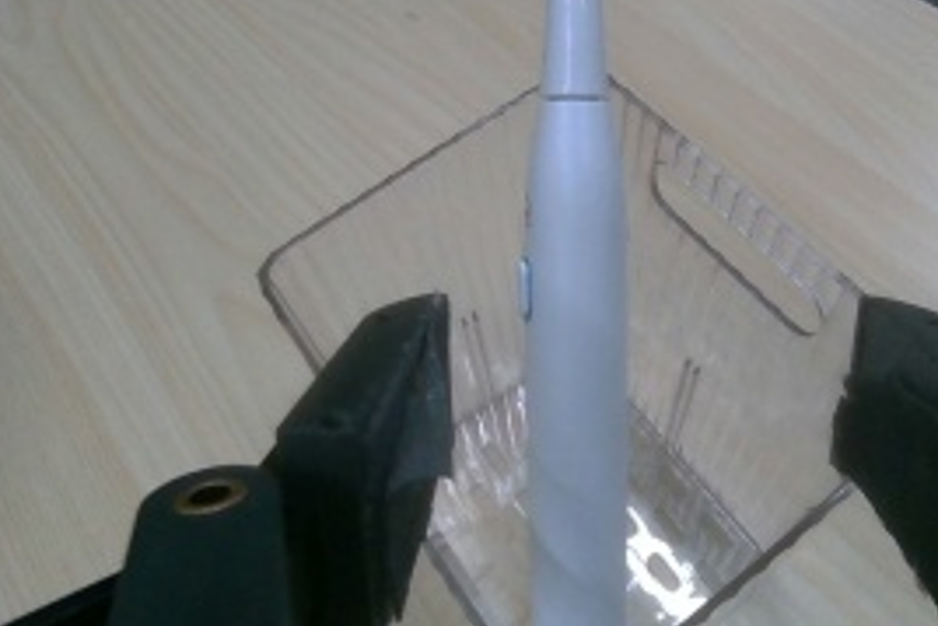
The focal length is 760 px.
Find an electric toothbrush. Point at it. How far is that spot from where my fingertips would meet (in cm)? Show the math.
Where the fingertips would meet: pixel (639, 341), depth ≈ 11.2 cm
Electric toothbrush: pixel (575, 403), depth ≈ 15.1 cm
Forward = object depth - fingertip depth = 15.1 - 11.2 = 3.9 cm
Right of the fingertips ≈ -1.0 cm
Down from the fingertips ≈ 1.5 cm
Total distance = √(forward² + right² + down²) = √(3.9² + (-1.0)² + 1.5²) = 4.3 cm
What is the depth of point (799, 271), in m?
0.153
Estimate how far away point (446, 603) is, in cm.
22.0
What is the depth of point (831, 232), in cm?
29.8
